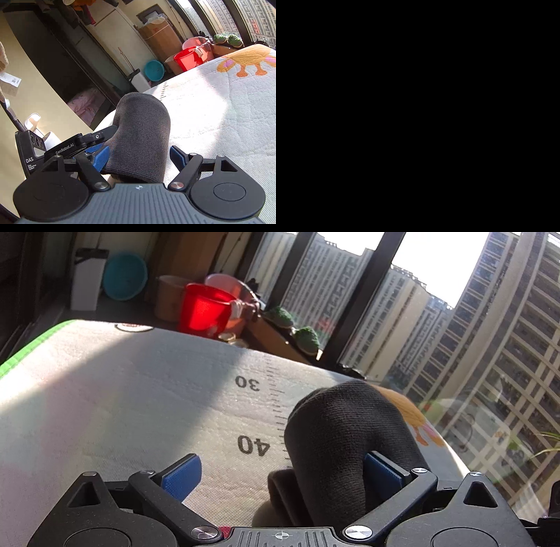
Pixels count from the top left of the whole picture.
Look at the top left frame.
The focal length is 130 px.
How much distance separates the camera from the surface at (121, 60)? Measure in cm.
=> The camera is 217.9 centimeters from the surface at (121, 60).
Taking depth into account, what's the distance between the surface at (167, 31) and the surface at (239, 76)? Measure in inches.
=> It's about 73.9 inches.
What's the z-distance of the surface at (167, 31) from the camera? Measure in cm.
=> Estimated at 162.7 centimeters.
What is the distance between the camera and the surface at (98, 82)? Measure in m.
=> 1.526 meters.
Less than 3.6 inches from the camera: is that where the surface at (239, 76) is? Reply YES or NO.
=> NO
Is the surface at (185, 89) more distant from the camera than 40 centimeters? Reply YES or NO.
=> NO
